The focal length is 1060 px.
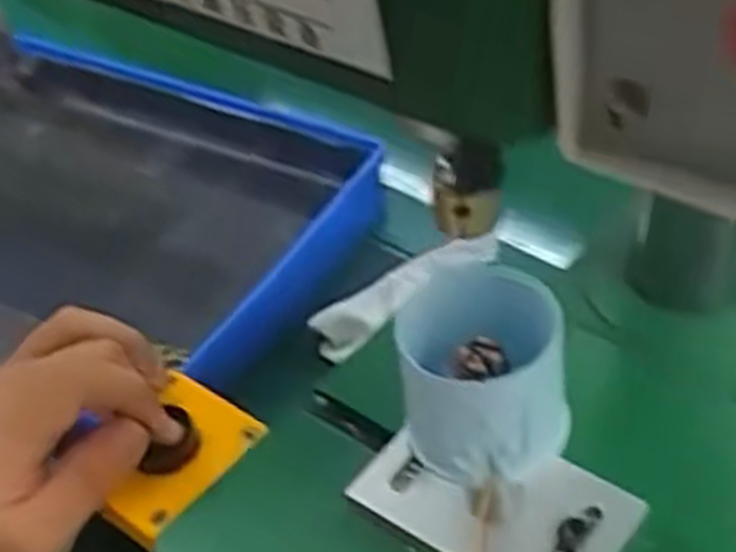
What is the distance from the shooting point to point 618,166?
166 millimetres

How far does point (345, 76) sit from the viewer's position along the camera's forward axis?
18.5cm

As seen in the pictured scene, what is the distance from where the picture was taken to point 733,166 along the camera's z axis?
6.23 inches

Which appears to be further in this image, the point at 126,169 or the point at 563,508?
the point at 126,169

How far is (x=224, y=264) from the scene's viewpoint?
624 mm

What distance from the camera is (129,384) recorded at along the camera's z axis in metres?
0.426

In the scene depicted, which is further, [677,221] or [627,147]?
[677,221]

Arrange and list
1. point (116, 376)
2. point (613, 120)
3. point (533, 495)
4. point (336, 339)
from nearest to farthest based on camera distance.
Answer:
point (613, 120) < point (533, 495) < point (116, 376) < point (336, 339)

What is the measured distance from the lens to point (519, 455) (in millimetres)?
340

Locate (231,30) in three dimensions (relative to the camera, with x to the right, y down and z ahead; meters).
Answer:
(-0.024, -0.043, 0.198)

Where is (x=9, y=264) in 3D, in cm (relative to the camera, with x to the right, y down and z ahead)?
(-20.3, -0.5, 63.6)

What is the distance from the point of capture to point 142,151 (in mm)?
713

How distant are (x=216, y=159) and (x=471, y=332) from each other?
38.6 cm

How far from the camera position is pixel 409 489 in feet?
1.337

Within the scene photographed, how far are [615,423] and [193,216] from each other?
322mm

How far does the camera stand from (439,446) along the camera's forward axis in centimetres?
34.2

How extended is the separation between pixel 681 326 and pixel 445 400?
0.566 feet

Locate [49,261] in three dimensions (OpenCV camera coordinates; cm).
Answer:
(-18.2, -0.7, 63.9)

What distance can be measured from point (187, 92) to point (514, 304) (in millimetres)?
398

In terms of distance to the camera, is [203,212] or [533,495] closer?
[533,495]

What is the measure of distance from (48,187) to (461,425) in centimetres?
44.2

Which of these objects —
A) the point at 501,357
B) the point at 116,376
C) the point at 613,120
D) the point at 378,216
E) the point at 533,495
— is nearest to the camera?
the point at 613,120

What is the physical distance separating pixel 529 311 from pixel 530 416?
0.111ft
